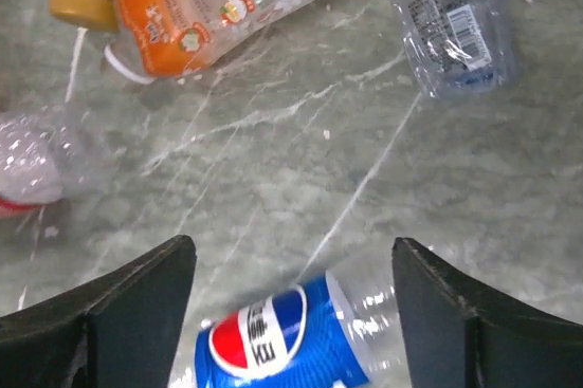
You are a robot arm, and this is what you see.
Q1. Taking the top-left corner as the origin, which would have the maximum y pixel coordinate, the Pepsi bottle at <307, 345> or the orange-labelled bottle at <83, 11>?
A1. the Pepsi bottle

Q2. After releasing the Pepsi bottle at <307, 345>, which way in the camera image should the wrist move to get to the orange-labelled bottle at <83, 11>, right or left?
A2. left

